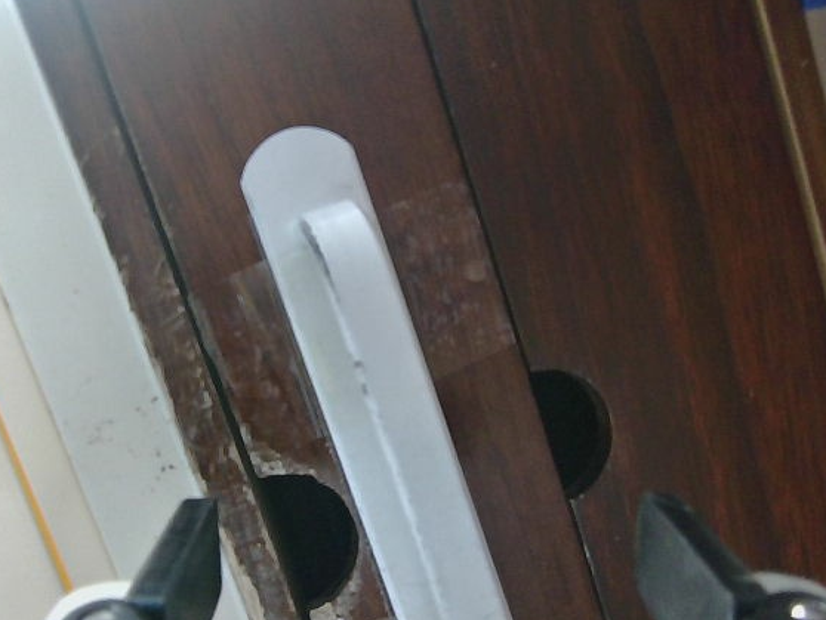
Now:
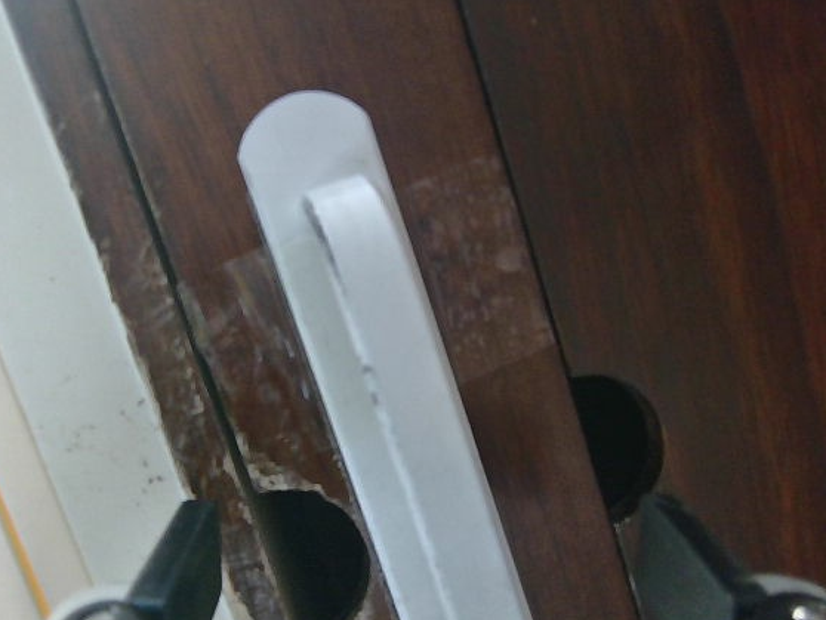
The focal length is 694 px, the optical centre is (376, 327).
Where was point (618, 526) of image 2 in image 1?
[573, 501]
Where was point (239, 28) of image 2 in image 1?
[240, 72]
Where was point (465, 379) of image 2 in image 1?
[439, 374]
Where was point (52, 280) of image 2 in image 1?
[75, 292]
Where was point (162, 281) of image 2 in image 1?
[174, 292]
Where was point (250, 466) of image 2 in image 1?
[253, 454]
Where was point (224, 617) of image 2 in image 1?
[229, 592]
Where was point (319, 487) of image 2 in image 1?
[312, 471]
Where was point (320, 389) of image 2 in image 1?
[314, 385]
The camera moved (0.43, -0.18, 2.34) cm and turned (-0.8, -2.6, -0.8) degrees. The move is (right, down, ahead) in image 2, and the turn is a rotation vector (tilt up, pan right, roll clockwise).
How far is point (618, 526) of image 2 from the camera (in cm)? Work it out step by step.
In image 1: (573, 501)
Lens distortion: small
Without the rotation = (573, 501) rotated by (0.8, 2.6, 0.8) degrees = (604, 496)
Disparity in y = 496 - 526 = -30 px
Pixels from centre = 496 - 327 = 169 px
Depth = (focal length * move down - pixels from centre * move ahead) / disparity = (694 * (-0.18) - 169 * 2.34) / (-30) = (-124.92 - 395.46) / (-30) = -520.38 / (-30) = 17.3 cm
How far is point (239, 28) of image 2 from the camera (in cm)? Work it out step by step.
In image 1: (240, 72)
Lens distortion: small
Without the rotation = (240, 72) rotated by (0.8, 2.6, 0.8) degrees = (275, 61)
Disparity in x = 275 - 239 = 36 px
Pixels from centre = 275 - 376 = -101 px
Depth = (focal length * move right - pixels from centre * move ahead) / disparity = (694 * 0.43 - (-101) * 2.34) / 36 = (298.42 - (-236.34)) / 36 = 534.76 / 36 = 14.9 cm
